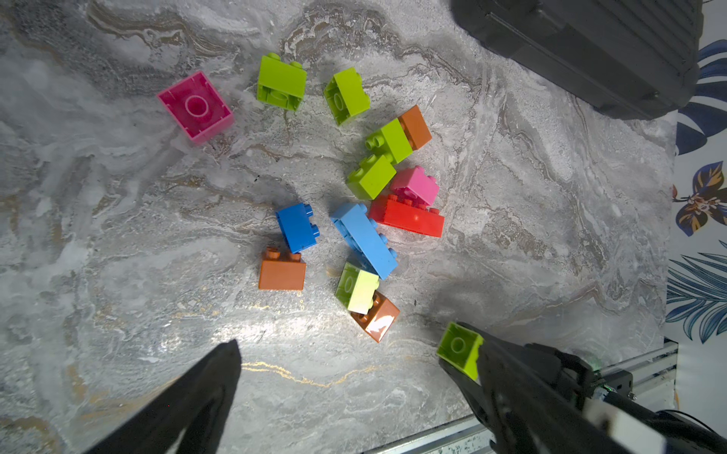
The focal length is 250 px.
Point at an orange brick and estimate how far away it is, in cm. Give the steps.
Pixel: (284, 267)
Opposite edges: (261, 267), (305, 274)
Span in pixels = √((305 - 261)² + (274 - 267)²) = 45 px
True span ≈ 3.1 cm
Distance from the camera = focal length × true span / span in pixels = 250 × 3.1 / 45 = 17.2 cm
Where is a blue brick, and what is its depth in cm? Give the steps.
Pixel: (301, 233)
Opposite edges: (291, 206), (306, 248)
Span in pixels = √((306 - 291)² + (248 - 206)²) = 45 px
True span ≈ 3.1 cm
Distance from the camera = focal length × true span / span in pixels = 250 × 3.1 / 45 = 17.2 cm
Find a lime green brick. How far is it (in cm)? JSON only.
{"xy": [281, 79], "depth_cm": 18.0}
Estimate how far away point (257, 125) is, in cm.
20.4
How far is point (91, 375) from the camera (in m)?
0.172
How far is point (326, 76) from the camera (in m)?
0.224
